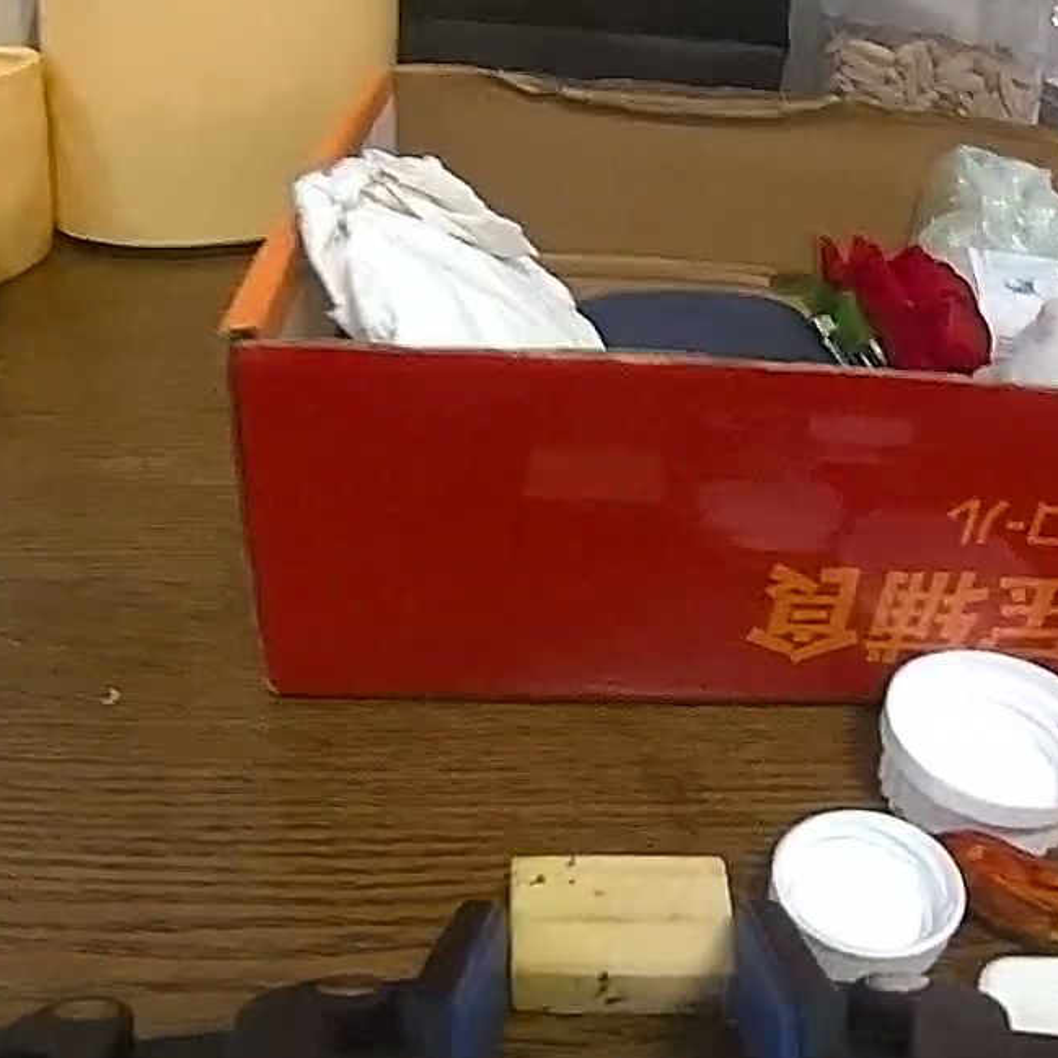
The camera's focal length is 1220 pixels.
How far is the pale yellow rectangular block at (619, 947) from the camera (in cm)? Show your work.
Physical span: about 2.2 cm
Opposite edges: (619, 856), (619, 1014)
Apparent span = 1014 - 856 = 158 px
Depth = focal length * physical span / apparent span = 1220 * 2.2 / 158 = 17.0 cm
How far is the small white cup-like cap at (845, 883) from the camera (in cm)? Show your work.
Physical span: about 3.0 cm
Opposite edges: (781, 840), (945, 949)
Apparent span = sqrt((945 - 781)^2 + (949 - 840)^2) = 197 px
Depth = focal length * physical span / apparent span = 1220 * 3.0 / 197 = 18.6 cm
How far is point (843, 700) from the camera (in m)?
0.23
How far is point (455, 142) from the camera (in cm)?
37.1
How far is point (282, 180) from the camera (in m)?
0.40
